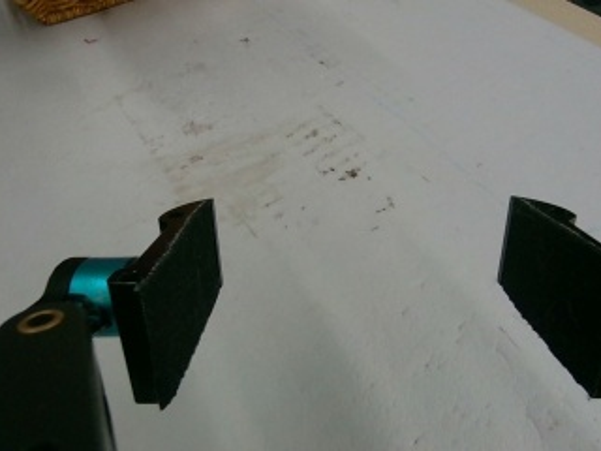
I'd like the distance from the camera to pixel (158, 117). ~0.301 metres
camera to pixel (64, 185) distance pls ~0.267 metres
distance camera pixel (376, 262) ~0.222 metres
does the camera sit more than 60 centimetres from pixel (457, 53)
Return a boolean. false
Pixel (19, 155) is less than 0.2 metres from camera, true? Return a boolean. false
